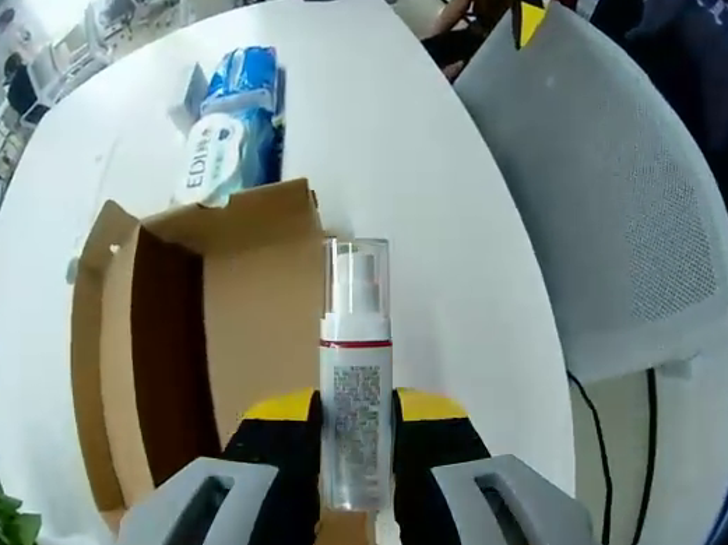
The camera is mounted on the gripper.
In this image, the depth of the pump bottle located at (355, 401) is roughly 4 inches.
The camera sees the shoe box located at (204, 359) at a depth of 10 inches.
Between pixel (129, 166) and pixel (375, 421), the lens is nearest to pixel (375, 421).
